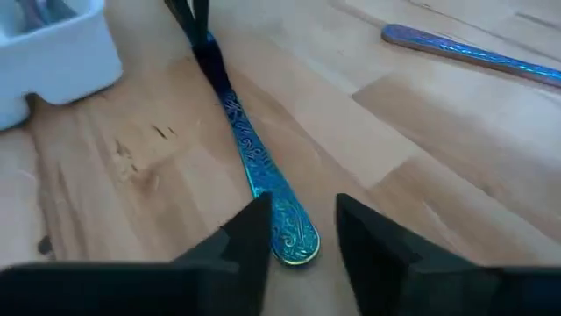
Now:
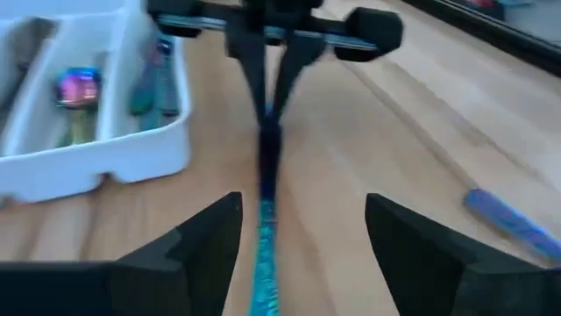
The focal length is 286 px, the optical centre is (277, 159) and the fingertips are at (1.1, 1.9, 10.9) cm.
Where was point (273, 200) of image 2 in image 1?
[231, 90]
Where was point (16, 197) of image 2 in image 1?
out of view
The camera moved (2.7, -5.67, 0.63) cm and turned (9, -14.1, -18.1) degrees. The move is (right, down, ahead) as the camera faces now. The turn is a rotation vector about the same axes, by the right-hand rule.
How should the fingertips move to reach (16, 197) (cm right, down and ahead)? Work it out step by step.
Match in image 1: out of view, so can't triangulate
Depth ≈ 17.1 cm
Right of the camera ≈ -15.9 cm
Down from the camera ≈ 2.3 cm
Offset = (right, down, depth) - fingertips = (-15.9, 2.3, 17.1) - (1.1, 1.9, 10.9) = (-17.0, 0.4, 6.2) cm
Between the fingers? no
